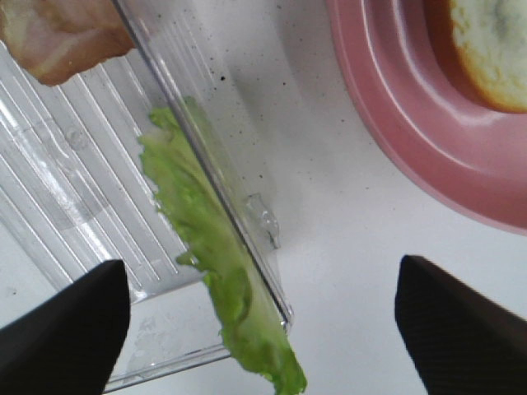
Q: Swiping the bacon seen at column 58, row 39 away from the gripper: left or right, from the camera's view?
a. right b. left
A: b.
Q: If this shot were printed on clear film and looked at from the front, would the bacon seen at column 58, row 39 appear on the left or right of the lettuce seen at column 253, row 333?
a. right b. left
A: b.
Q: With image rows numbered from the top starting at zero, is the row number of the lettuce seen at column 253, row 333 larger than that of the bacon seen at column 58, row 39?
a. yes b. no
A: a.
